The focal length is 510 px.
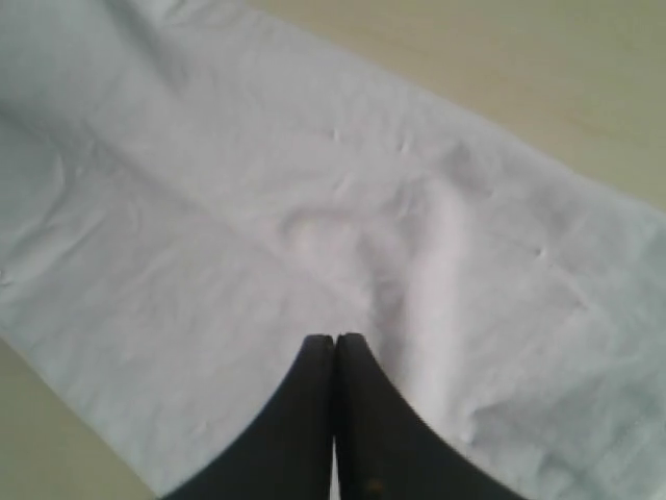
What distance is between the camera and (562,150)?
23.9 cm

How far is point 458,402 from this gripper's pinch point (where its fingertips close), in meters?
0.12

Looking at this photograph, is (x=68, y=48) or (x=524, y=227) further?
(x=68, y=48)

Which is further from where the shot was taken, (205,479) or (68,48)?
(68,48)

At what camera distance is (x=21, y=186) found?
291 millimetres

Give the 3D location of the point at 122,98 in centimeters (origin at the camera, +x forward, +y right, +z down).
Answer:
(28.5, -11.6, -7.3)

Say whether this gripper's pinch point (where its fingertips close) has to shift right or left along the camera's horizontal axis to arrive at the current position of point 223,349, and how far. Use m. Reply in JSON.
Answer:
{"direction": "left", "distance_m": 0.052}

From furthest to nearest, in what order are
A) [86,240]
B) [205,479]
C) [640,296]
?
[86,240], [640,296], [205,479]

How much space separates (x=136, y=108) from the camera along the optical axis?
28.2cm

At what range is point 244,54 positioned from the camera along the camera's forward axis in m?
0.27

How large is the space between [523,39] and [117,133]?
0.711 feet

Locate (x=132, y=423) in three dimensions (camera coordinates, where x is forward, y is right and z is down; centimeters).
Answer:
(24.4, -9.4, 9.1)

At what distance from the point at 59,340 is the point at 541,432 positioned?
23.3cm

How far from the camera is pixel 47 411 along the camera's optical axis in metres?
0.26

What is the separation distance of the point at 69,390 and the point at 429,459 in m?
0.24

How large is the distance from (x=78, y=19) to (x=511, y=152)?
264mm

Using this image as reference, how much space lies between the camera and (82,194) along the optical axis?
0.904 feet

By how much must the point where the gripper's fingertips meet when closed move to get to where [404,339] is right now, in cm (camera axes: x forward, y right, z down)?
(11.2, 3.1, 1.5)

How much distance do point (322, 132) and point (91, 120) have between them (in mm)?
133

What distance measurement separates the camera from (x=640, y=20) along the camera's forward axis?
0.25m

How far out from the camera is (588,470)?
0.21 m

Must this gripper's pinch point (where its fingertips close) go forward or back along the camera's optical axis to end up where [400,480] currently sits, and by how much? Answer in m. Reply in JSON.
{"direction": "back", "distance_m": 0.056}

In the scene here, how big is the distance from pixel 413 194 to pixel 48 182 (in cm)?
19.9

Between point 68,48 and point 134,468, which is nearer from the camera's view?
point 134,468

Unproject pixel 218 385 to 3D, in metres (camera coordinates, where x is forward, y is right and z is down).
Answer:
(0.238, -0.053, 0.072)

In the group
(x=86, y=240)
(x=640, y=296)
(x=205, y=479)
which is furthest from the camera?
(x=86, y=240)

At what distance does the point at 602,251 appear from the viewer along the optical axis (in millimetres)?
225
